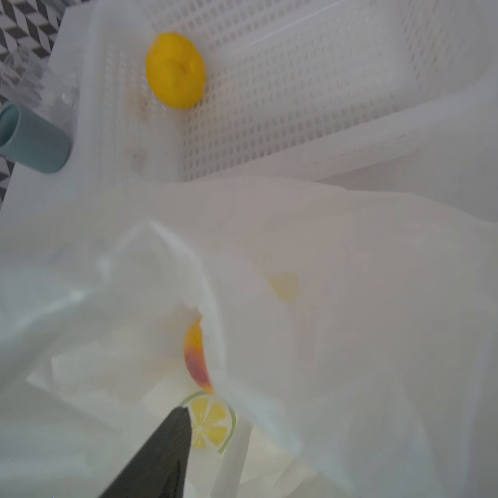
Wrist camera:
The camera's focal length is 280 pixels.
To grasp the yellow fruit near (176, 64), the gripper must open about 3 in.
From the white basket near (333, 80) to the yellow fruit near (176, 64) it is 7 in.
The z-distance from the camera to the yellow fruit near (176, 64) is 13 in.
